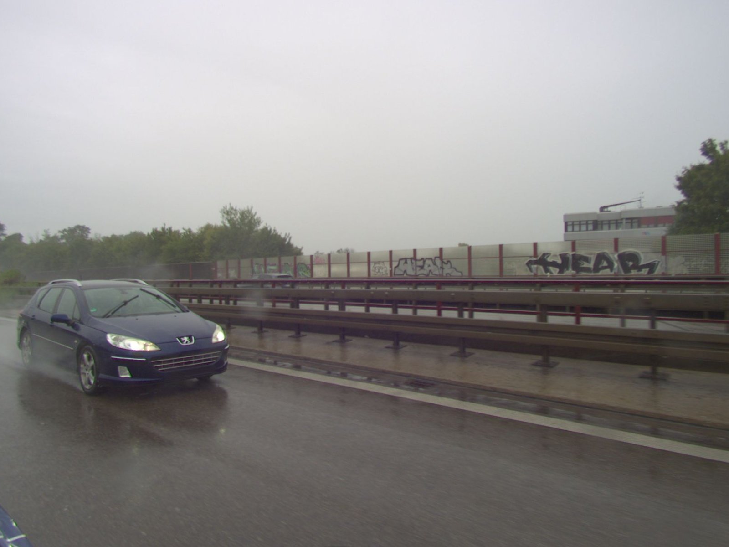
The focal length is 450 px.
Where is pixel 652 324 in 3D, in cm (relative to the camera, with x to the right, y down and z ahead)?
(352, 61, 579)

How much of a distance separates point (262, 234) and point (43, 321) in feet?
141

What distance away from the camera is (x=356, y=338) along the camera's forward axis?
31.4 feet

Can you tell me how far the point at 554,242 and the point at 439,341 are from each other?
19.7m

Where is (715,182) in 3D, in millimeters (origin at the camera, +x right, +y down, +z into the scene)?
(16700, -4242, 22680)

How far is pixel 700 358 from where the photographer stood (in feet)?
19.7

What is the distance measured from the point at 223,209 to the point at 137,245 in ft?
76.4

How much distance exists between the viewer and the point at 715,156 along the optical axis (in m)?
23.0

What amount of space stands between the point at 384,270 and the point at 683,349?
90.6 ft

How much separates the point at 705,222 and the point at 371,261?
63.5 feet

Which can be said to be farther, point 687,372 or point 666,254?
point 666,254

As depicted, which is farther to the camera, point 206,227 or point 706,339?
point 206,227

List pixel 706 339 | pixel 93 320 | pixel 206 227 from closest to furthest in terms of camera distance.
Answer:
pixel 706 339 < pixel 93 320 < pixel 206 227

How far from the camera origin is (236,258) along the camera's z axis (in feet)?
153

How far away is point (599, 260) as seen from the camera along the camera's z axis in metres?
24.4

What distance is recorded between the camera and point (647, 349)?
5671mm

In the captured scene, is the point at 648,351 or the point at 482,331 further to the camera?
the point at 482,331

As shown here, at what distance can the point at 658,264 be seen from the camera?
22.9 meters

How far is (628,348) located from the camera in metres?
5.86

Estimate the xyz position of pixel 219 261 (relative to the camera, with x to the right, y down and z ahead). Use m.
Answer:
(-15.30, -1.24, 47.17)

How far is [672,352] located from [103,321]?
8129 mm

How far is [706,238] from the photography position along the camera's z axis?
856 inches

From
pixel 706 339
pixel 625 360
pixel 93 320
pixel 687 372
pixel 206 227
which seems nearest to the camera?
pixel 706 339
